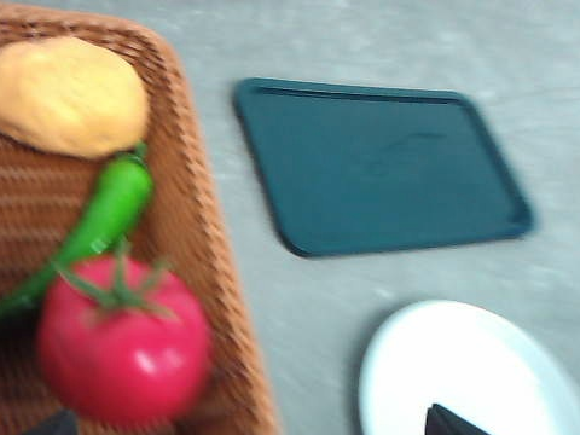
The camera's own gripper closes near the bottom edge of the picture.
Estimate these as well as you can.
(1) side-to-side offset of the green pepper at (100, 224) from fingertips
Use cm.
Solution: Should be 8.6 cm to the left.
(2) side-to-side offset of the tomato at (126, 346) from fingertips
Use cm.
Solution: Should be 5.6 cm to the left.
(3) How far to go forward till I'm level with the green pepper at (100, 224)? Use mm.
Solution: Looks like 197 mm.
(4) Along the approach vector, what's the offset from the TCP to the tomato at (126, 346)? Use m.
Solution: I'd say 0.108 m.
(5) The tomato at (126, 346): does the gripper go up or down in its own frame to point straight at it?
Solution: Go down.
